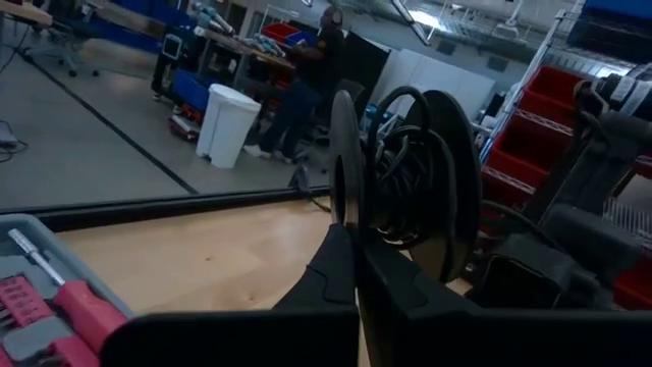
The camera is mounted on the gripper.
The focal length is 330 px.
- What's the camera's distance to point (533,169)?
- 168 centimeters
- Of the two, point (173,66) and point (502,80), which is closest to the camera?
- Point (173,66)
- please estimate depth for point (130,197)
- 187 centimeters
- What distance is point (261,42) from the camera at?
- 381 centimeters
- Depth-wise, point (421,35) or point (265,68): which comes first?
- Point (265,68)
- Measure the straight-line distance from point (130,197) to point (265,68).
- 242 centimeters
